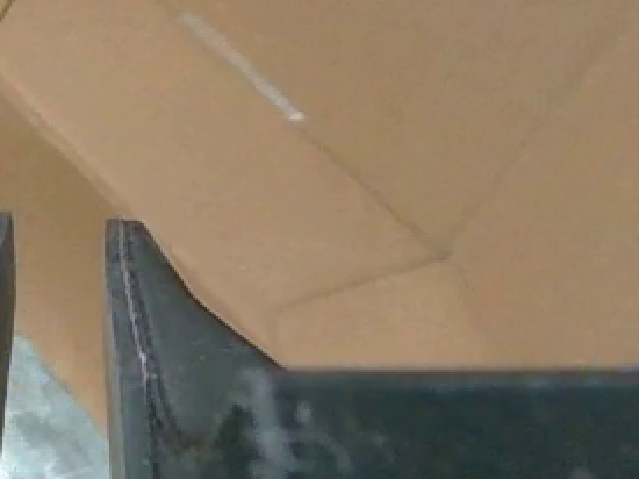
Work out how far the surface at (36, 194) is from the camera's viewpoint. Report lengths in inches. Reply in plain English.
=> Measured from the camera, the surface at (36, 194) is 12.6 inches away.
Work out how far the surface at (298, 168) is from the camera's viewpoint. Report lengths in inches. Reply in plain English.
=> Measured from the camera, the surface at (298, 168) is 13.0 inches away.
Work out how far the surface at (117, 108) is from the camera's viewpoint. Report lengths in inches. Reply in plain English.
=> Measured from the camera, the surface at (117, 108) is 13.0 inches away.
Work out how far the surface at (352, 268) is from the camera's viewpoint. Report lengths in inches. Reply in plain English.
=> Measured from the camera, the surface at (352, 268) is 12.6 inches away.
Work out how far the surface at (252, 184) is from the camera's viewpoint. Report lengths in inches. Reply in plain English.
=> Measured from the camera, the surface at (252, 184) is 12.8 inches away.
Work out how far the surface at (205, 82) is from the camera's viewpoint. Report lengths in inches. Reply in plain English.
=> Measured from the camera, the surface at (205, 82) is 13.2 inches away.
